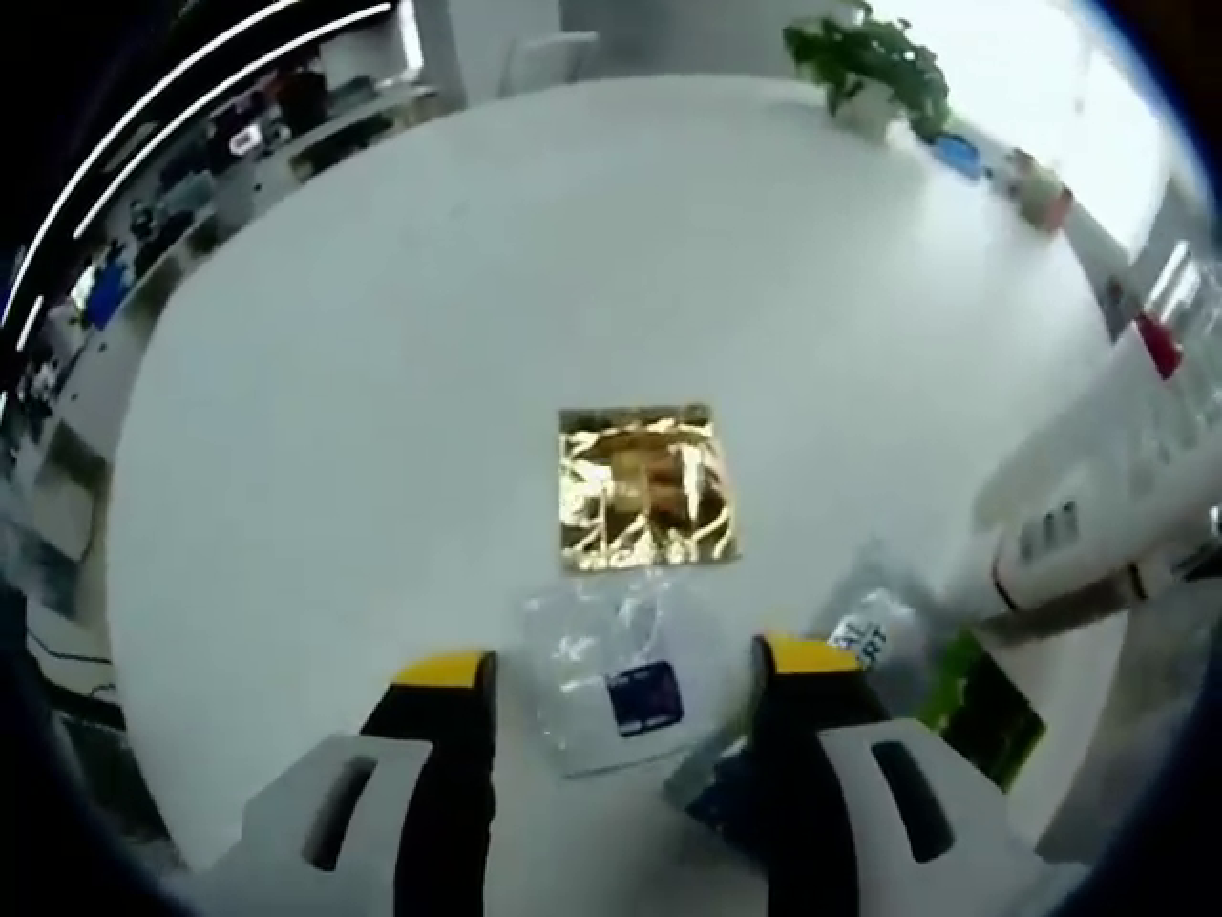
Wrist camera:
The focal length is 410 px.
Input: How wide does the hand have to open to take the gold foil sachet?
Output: 63 mm
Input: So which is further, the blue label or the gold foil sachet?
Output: the gold foil sachet
